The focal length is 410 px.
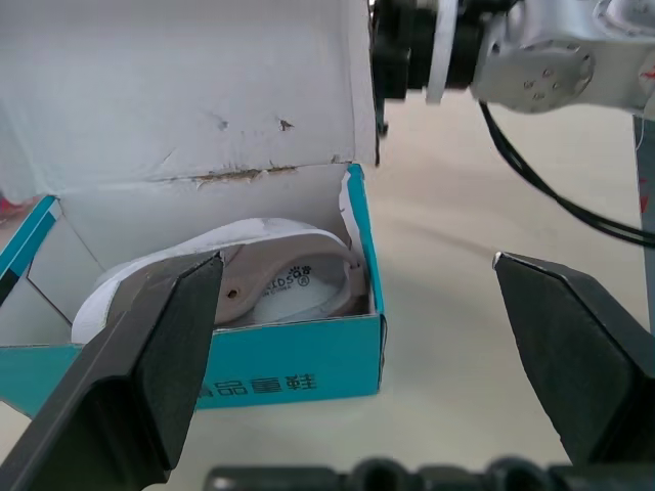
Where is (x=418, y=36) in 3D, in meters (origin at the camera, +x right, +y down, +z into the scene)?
(0.052, -0.119, 0.224)

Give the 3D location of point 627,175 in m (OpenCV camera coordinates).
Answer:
(0.275, -0.065, 0.361)

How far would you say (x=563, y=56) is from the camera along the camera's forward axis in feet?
0.69

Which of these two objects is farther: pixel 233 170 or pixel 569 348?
pixel 233 170

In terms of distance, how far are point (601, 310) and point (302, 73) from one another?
207mm

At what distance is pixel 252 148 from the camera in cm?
25.3

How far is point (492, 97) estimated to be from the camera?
23.9 cm

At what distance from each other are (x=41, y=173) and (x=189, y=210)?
3.71 inches

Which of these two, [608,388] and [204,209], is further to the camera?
[204,209]

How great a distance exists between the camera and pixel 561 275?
0.256 feet

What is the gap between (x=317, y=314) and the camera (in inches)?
9.00

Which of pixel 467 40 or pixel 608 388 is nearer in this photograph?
pixel 608 388

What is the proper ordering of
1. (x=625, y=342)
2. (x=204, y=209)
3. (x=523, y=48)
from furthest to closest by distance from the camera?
1. (x=204, y=209)
2. (x=523, y=48)
3. (x=625, y=342)

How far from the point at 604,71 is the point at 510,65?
0.05 meters

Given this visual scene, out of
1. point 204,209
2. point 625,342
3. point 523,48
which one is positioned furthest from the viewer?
point 204,209

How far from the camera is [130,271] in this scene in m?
0.20

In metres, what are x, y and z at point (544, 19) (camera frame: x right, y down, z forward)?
(0.112, -0.117, 0.203)

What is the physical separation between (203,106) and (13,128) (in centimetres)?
11.5

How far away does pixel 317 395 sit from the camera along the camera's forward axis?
0.24 metres

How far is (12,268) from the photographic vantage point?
218 millimetres

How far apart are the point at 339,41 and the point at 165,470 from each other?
222mm

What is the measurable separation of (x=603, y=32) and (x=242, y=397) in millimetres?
274

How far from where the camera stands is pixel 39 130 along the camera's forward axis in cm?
24.1
